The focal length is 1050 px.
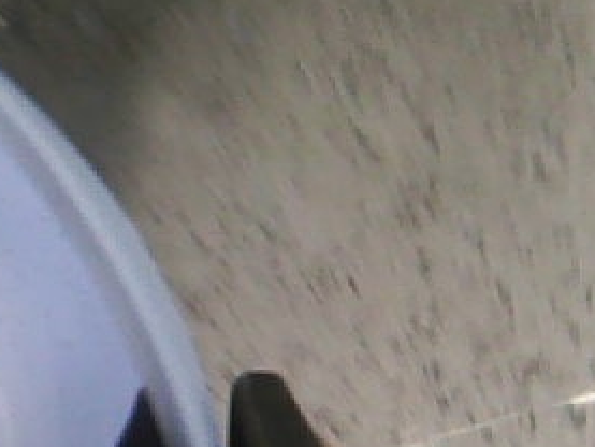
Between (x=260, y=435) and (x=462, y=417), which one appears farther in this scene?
(x=462, y=417)

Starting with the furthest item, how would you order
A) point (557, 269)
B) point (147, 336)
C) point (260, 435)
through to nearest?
point (557, 269), point (147, 336), point (260, 435)

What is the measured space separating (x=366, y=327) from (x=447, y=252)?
0.022 meters

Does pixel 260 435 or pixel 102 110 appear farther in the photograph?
pixel 102 110

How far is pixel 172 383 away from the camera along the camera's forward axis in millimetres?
110

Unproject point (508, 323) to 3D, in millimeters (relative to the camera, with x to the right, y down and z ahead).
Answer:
(40, 19, 207)

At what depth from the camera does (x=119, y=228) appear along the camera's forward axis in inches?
7.37

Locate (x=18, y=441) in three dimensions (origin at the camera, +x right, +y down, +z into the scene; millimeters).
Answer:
(-40, 31, 149)

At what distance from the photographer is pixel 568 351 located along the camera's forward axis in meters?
0.207

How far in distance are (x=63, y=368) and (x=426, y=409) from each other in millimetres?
87

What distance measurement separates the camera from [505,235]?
0.207m

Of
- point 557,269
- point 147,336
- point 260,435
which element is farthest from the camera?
point 557,269

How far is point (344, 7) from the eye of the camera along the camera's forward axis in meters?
0.208

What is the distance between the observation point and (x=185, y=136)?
0.685 feet

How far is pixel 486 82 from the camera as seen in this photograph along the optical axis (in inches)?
8.14

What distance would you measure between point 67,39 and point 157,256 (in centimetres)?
4.8

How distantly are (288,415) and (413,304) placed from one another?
0.106m

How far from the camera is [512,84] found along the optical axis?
207 mm

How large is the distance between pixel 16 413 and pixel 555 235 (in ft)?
0.359

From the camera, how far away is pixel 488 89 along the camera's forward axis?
0.679 ft

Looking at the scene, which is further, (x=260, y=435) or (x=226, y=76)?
(x=226, y=76)

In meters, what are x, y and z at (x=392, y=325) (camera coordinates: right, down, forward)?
(0.018, 0.020, 0.208)

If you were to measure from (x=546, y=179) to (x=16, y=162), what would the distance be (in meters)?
0.110
